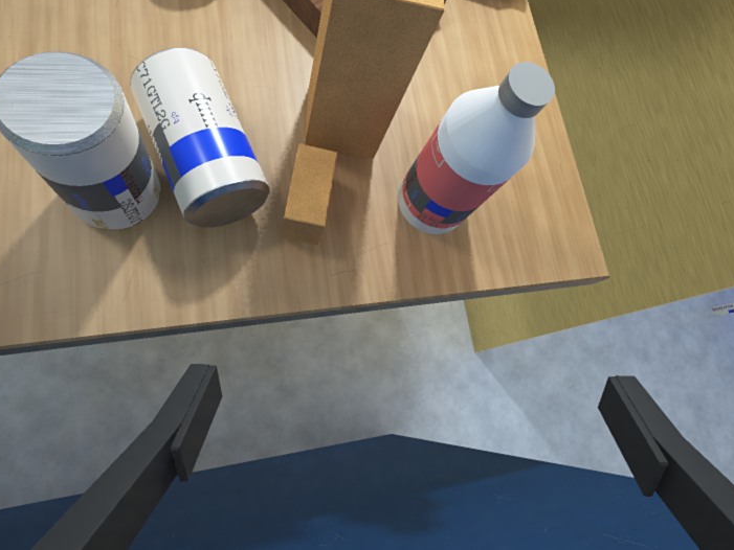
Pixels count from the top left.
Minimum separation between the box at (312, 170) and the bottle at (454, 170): 63 mm
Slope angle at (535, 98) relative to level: 1 deg
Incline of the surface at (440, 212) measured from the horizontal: 90 deg
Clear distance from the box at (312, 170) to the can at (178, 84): 15 mm
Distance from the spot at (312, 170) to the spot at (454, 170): 111 mm
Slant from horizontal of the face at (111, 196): 90 deg
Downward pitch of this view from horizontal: 70 deg
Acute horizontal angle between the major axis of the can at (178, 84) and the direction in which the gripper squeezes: 63 deg
